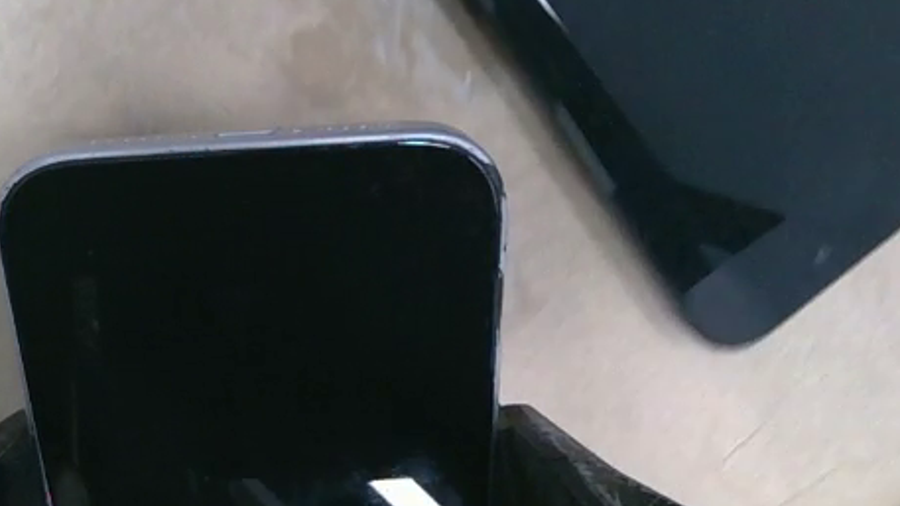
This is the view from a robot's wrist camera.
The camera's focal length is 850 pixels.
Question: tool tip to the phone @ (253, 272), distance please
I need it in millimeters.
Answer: About 42 millimeters

